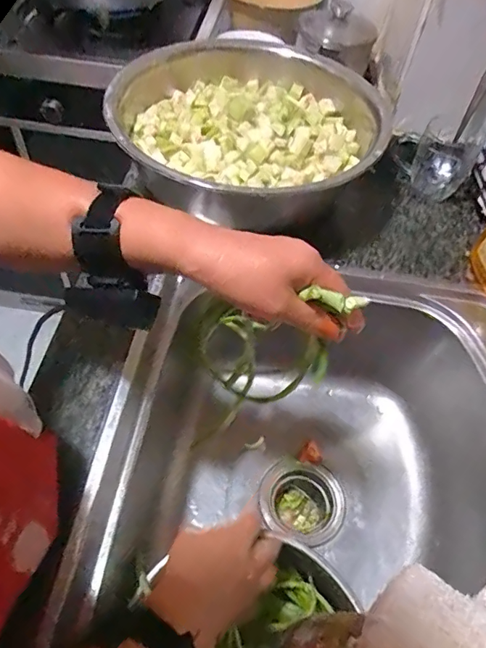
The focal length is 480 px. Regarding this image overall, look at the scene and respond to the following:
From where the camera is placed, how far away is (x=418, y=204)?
2.146 ft

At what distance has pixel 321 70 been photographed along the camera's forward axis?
635 millimetres

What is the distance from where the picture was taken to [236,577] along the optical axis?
0.403m

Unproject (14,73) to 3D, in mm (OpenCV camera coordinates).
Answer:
(-399, -438, 831)

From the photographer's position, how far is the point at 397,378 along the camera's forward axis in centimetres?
65.1

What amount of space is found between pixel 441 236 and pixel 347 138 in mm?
178

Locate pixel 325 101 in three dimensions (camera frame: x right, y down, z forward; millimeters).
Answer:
(111, -301, 641)

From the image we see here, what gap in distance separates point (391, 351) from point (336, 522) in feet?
0.765

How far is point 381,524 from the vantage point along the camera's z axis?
59.3 centimetres

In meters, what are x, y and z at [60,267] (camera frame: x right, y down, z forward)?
(-0.138, -0.043, 0.360)

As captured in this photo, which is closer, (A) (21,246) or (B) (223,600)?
(A) (21,246)

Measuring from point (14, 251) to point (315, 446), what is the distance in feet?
1.443

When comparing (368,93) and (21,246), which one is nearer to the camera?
(21,246)

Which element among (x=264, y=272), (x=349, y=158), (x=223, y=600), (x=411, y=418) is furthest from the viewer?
(x=411, y=418)

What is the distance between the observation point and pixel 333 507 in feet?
1.967

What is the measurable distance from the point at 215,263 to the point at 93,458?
217mm

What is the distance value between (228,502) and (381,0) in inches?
30.24

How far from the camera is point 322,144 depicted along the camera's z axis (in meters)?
0.590

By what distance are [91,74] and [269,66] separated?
1.143ft

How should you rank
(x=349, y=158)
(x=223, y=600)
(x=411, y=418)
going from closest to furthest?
(x=223, y=600) → (x=349, y=158) → (x=411, y=418)

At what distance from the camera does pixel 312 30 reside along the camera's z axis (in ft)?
2.217

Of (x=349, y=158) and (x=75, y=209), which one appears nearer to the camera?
(x=75, y=209)

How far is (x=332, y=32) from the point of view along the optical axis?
66.3 cm
